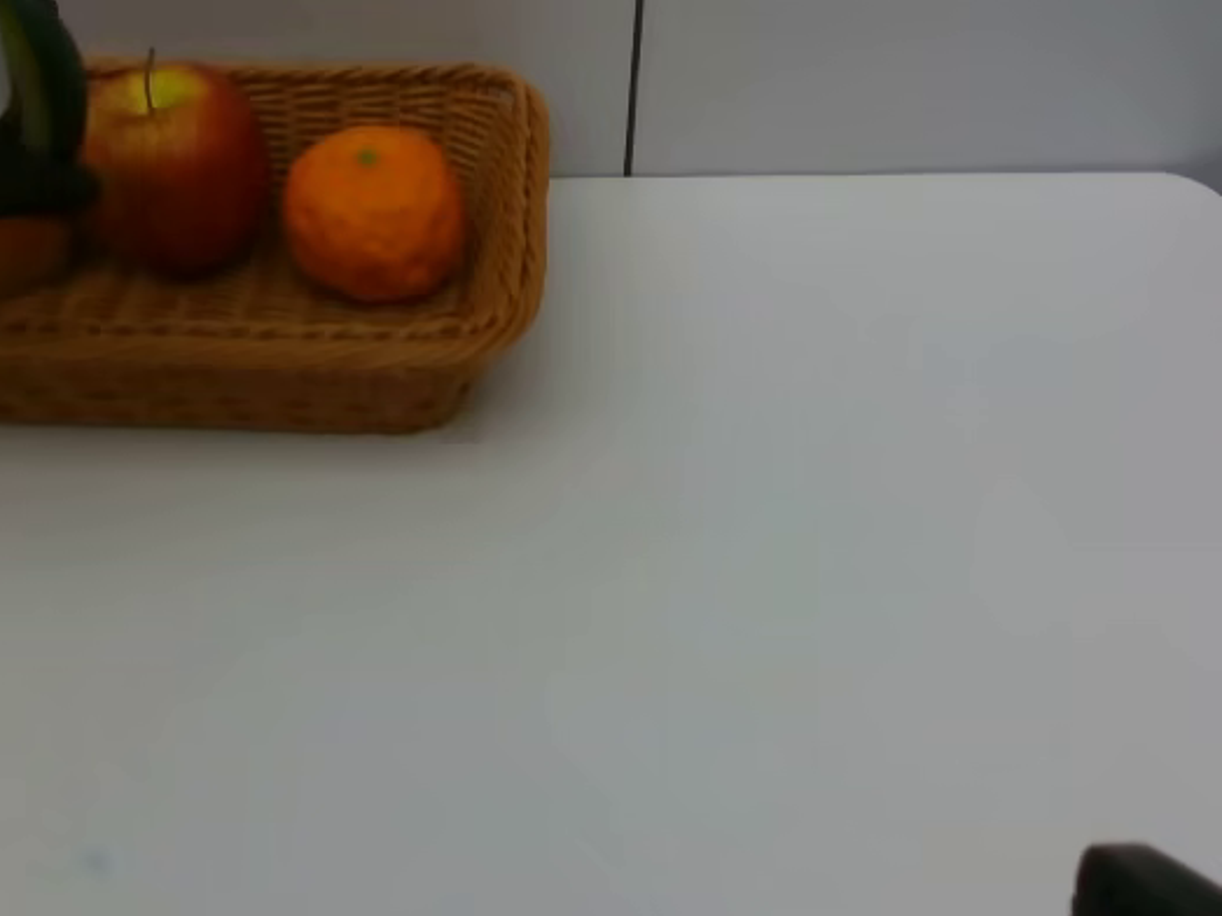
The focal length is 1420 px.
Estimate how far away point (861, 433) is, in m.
0.567
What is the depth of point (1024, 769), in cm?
46.1
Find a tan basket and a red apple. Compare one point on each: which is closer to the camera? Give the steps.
Tan basket: at (248, 347), depth ≈ 50.1 cm
Red apple: at (176, 146), depth ≈ 56.8 cm
Depths: 50.1 < 56.8
Closer to the camera: tan basket
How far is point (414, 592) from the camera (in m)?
0.510
